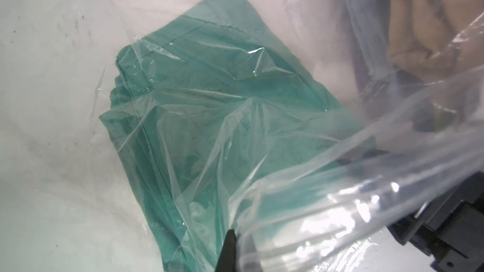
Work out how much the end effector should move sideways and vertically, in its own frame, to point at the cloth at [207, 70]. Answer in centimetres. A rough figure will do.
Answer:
Left: 4 cm; up: 5 cm.
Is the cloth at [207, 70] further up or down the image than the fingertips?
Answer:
Up.
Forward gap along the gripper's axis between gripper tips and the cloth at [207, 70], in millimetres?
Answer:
198 mm.
